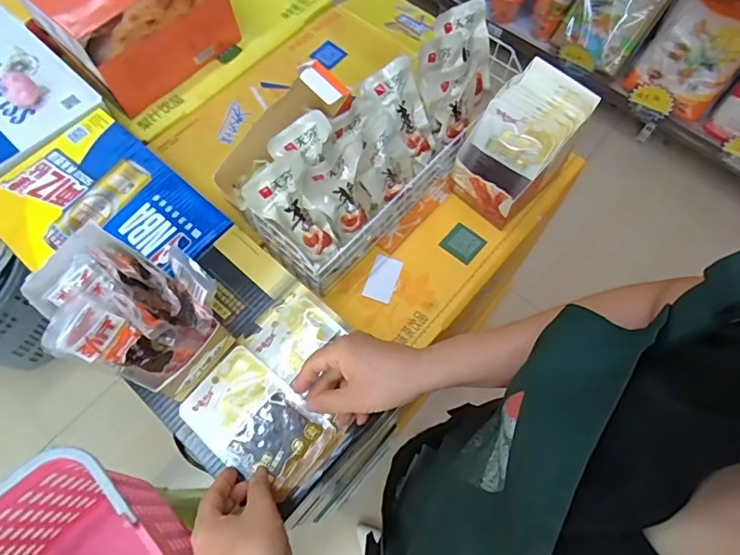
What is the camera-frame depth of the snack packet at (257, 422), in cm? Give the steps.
Edge pixels: (203, 380), (310, 470)
Physical size across the view ≈ 13.9 cm
Size in the image = √((310 - 203)² + (470 - 380)²) = 140 px
Focal length ≈ 490 px
Distance = focal length × physical size / size in the image = 490 × 13.9 / 140 = 48.6 cm
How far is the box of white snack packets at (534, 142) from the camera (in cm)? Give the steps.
Edge pixels: (568, 75), (477, 212)
Physical size across the view ≈ 19.9 cm
Size in the image = √((568 - 477)² + (212 - 75)²) = 164 px
Distance = focal length × physical size / size in the image = 490 × 19.9 / 164 = 59.5 cm
